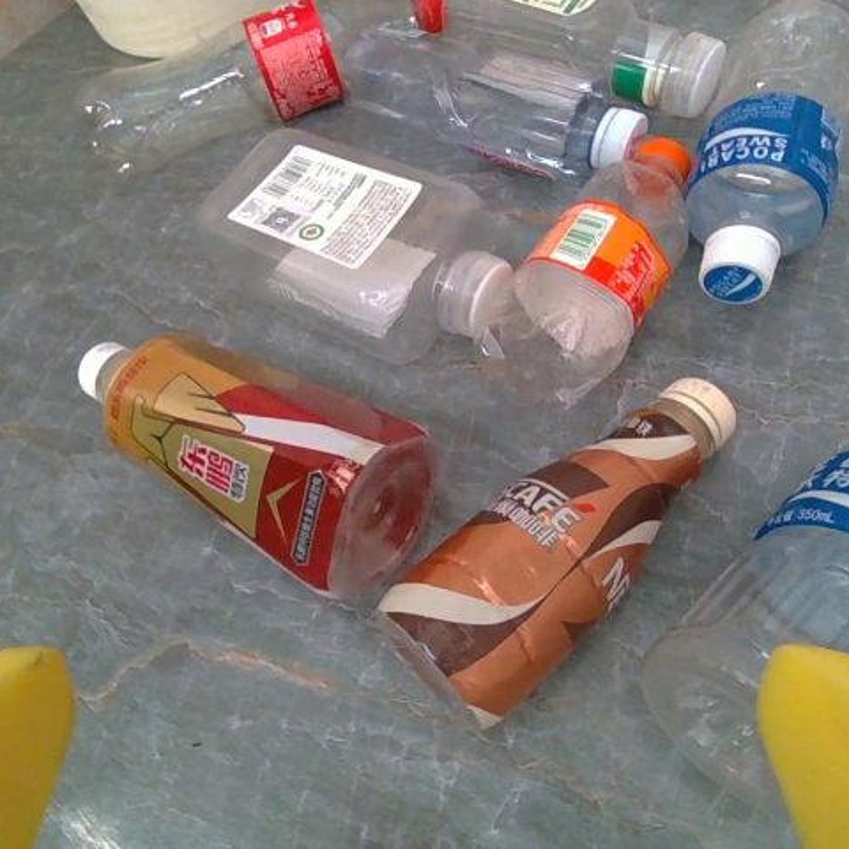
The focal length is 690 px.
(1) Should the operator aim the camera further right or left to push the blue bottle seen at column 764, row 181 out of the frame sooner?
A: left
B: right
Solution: A: left
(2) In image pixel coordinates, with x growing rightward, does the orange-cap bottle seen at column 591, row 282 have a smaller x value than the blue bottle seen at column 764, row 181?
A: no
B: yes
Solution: B: yes
